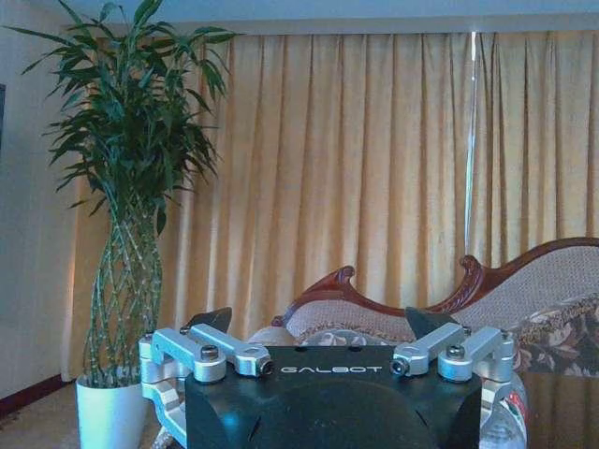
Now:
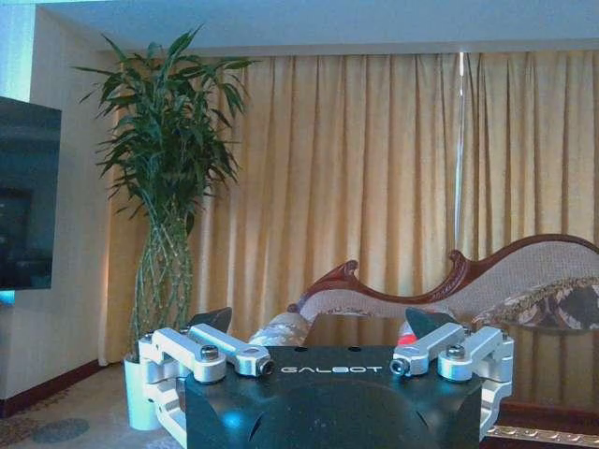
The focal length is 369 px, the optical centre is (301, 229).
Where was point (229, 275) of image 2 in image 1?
[209, 281]
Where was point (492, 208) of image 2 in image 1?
[507, 207]
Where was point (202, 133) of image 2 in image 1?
[174, 115]
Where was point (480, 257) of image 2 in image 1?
[494, 265]
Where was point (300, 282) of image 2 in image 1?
[290, 291]
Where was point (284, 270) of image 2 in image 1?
[271, 276]
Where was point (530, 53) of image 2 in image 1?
[551, 34]
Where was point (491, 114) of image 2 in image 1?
[507, 102]
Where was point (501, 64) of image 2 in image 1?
[518, 45]
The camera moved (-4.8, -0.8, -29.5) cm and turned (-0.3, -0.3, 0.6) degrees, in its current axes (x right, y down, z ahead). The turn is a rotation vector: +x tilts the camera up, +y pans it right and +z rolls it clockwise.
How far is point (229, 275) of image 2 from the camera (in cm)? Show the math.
In image 1: (209, 281)
Lens distortion: small
Corrected for the turn = (209, 281) rotated by (0.3, 0.3, -0.6) degrees = (212, 280)
Parallax in x = 212 - 229 = -17 px
Pixels from centre = 212 - 301 = -89 px
Depth = (focal length · move right - pixels from centre · move ahead) / parallax = (369 · (-4.8) - (-89) · (-29.5)) / (-17) = (-1771.2 - 2625.5) / (-17) = -4396.7 / (-17) = 258.6 cm
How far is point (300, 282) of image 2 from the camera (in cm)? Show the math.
In image 1: (290, 291)
Lens distortion: small
Corrected for the turn = (290, 291) rotated by (0.3, 0.3, -0.6) degrees = (293, 289)
Parallax in x = 293 - 300 = -7 px, too small to triangulate
Depth ≈ 254.8 cm
